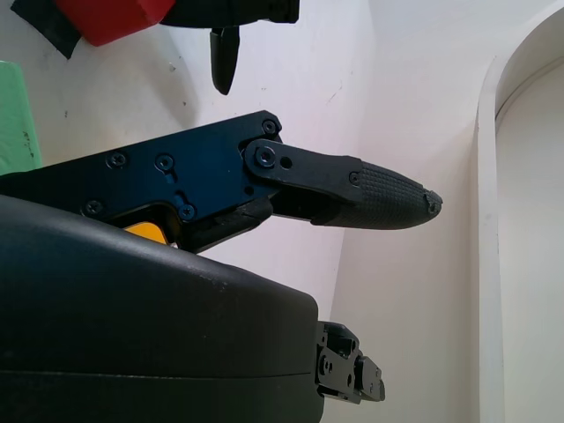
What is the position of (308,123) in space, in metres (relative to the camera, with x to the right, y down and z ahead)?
(0.028, -0.128, 0.499)

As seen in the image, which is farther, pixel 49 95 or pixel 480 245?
pixel 480 245

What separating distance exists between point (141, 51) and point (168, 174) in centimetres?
18.7

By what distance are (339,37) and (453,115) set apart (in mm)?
319

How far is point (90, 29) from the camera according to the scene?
177 mm

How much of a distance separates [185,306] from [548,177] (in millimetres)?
835

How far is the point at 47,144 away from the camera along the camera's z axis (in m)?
0.173

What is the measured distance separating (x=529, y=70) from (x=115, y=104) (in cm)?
91.4

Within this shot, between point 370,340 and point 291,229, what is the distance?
0.291 m

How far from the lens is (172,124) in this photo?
0.829 ft

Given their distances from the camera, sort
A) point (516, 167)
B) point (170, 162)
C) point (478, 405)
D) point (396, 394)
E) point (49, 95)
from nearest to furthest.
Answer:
point (170, 162) < point (49, 95) < point (478, 405) < point (396, 394) < point (516, 167)

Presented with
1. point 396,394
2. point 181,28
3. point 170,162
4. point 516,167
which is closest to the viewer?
point 170,162

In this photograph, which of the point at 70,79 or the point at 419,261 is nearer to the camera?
the point at 70,79

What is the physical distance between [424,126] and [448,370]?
0.496m

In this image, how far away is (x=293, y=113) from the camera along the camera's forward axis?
1.481ft

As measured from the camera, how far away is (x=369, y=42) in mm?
846

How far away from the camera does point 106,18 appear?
170 mm

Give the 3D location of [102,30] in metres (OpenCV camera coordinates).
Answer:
(-0.096, -0.093, 0.176)

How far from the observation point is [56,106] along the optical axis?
0.177 metres

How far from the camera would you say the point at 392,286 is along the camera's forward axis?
2.138ft

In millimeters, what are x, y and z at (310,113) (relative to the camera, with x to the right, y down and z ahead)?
(31, -145, 505)

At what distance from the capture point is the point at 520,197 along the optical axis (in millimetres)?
693

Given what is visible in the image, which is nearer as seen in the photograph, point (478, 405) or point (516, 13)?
point (478, 405)
